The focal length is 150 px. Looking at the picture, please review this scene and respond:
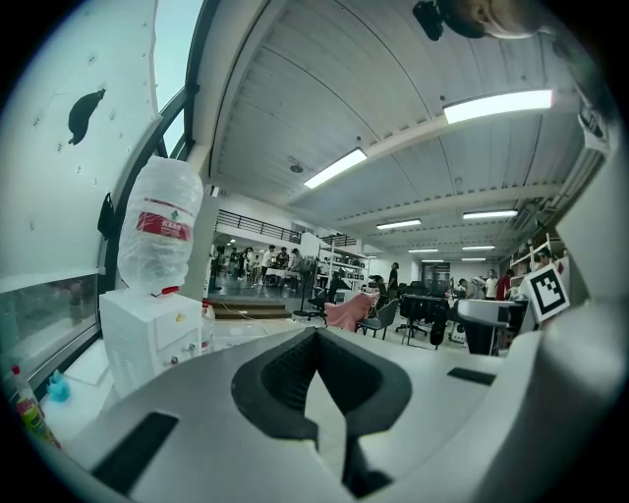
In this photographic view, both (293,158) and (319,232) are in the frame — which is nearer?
(293,158)

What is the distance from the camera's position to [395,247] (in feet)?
16.20

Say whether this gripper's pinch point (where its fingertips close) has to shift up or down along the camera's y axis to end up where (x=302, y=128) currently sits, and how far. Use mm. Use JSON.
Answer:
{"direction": "up", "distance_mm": 1808}

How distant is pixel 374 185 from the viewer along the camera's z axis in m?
2.63

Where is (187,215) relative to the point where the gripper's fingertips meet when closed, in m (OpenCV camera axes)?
(-0.448, -0.199, 0.305)

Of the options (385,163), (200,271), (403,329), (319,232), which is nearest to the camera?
(200,271)

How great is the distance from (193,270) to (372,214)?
411.1 cm

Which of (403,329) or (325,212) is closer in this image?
(403,329)

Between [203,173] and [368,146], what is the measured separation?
104.96 inches

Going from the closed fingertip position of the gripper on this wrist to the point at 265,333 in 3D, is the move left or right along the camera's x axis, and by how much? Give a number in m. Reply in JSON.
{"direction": "left", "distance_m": 0.633}

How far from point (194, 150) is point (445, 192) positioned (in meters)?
4.38

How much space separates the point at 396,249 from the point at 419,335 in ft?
10.38

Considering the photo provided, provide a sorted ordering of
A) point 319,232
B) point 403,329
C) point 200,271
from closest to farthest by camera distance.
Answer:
point 200,271, point 403,329, point 319,232

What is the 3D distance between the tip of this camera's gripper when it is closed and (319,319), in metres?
3.41

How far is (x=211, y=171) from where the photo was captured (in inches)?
96.36

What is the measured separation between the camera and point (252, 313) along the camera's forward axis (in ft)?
9.06

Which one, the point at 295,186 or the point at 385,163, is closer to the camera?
the point at 385,163

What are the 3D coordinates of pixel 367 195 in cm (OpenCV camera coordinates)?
(120.6, -138.0, 308.8)

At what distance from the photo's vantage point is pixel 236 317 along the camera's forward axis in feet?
8.27

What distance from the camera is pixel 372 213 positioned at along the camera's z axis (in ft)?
12.55

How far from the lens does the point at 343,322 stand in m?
2.02

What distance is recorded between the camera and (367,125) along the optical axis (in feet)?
4.67

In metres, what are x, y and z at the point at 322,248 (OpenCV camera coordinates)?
(0.285, -0.275, 4.490)

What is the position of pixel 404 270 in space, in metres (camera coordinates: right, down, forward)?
(3.228, 0.483, 4.773)

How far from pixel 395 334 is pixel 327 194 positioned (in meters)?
3.50

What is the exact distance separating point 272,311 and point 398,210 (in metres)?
3.79

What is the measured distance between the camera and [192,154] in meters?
1.50
